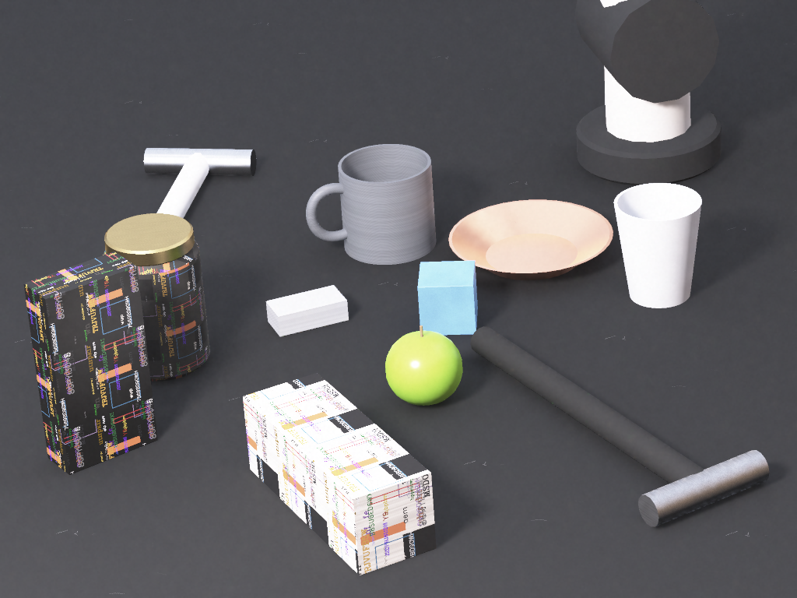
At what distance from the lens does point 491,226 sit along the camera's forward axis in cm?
268.8

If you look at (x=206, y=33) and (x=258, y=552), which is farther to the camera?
(x=206, y=33)

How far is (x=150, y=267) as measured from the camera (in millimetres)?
2433

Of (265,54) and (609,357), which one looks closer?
(609,357)

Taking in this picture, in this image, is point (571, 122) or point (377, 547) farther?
point (571, 122)

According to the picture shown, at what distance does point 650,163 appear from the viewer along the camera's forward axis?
9.048 ft

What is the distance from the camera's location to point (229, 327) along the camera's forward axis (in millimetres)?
2567

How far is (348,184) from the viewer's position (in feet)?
8.65

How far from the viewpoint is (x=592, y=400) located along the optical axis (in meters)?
2.36

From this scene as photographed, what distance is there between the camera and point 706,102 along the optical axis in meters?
2.94

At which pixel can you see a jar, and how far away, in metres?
(166, 290), 2.441 metres

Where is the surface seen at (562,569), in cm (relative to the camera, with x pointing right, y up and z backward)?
(12.6, -20.8, -218.1)

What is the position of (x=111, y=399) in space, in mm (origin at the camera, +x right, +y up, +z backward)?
(-238, -83, -2351)

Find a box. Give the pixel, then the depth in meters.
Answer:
(91,361), 2.325 meters

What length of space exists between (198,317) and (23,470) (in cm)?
21.7

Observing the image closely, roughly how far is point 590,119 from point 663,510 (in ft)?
2.33

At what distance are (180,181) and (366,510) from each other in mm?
706

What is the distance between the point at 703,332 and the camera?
8.211 feet

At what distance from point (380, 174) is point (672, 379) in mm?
418
